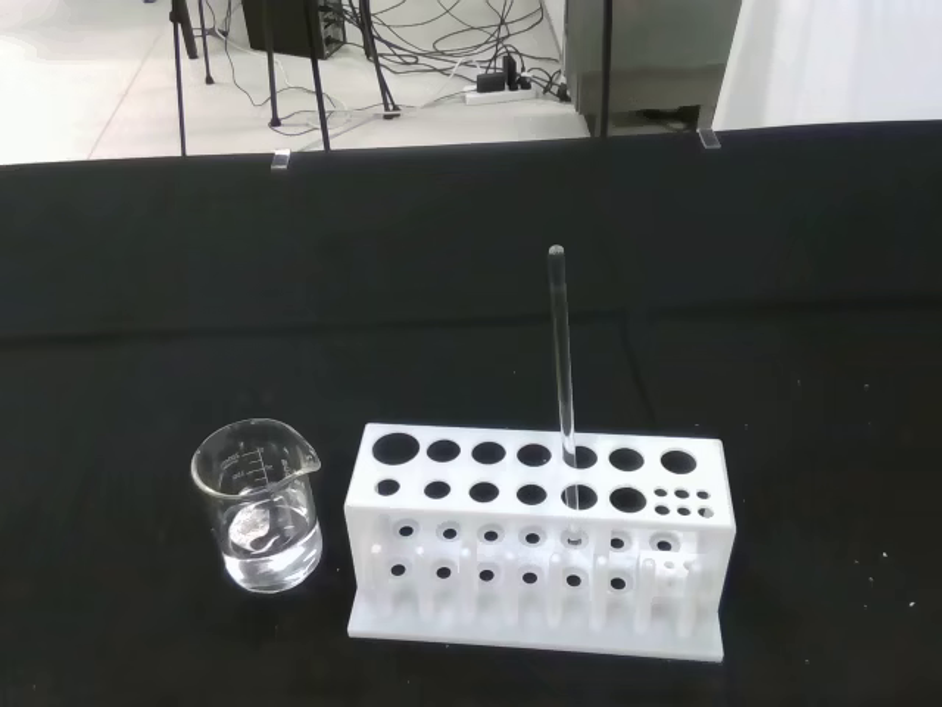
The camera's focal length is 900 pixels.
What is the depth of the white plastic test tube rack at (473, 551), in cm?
52.8
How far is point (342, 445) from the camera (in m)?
0.69
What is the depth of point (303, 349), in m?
0.78
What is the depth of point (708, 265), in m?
0.86
